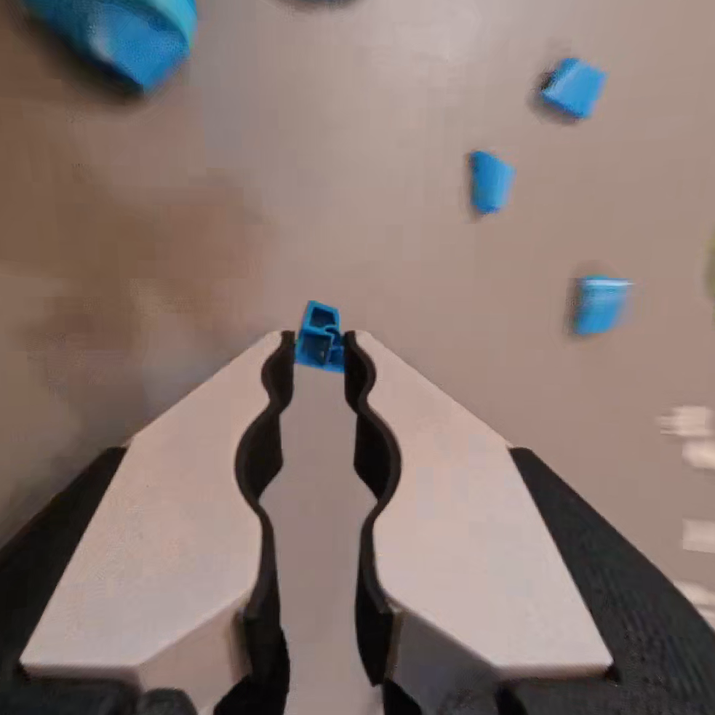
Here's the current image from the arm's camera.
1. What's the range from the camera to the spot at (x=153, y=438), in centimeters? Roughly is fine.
10
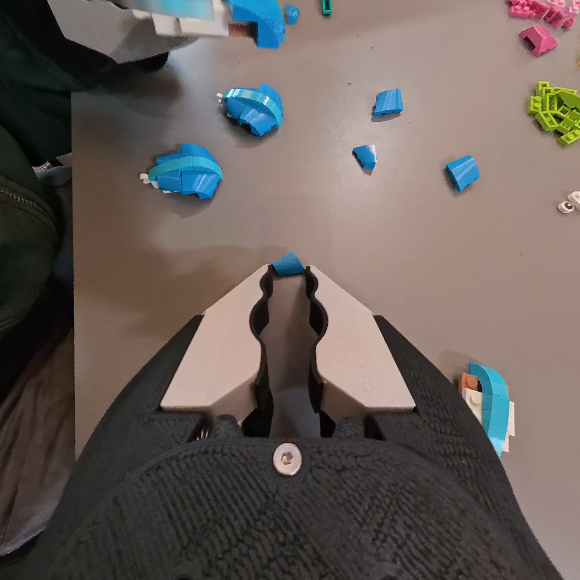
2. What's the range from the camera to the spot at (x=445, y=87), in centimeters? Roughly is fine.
21
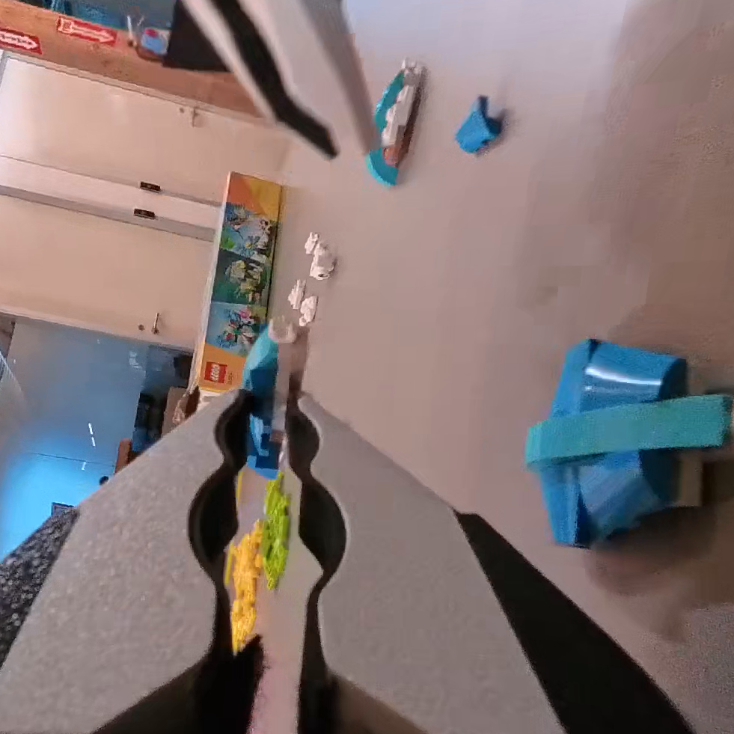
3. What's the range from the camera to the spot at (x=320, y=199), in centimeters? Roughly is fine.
49
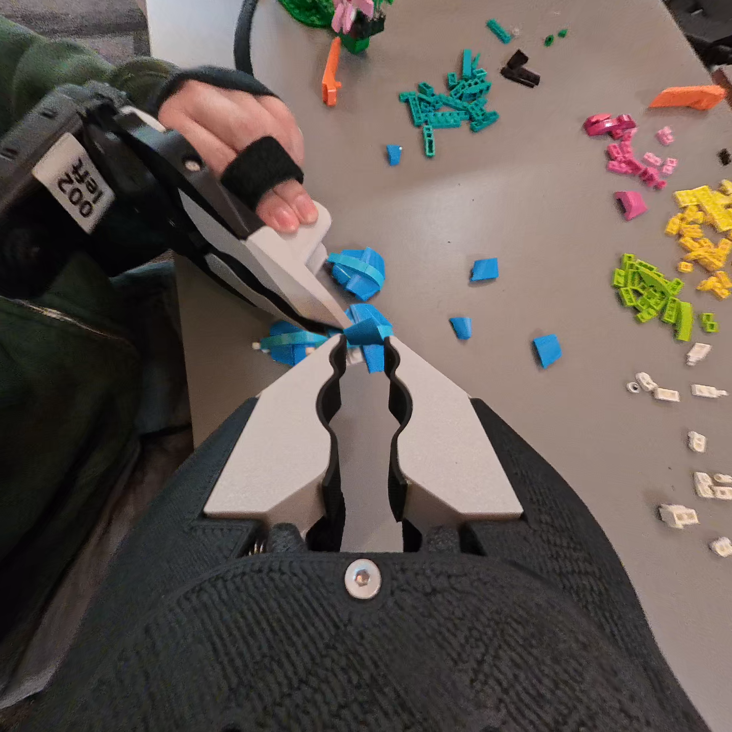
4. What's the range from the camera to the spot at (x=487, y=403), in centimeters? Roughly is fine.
23
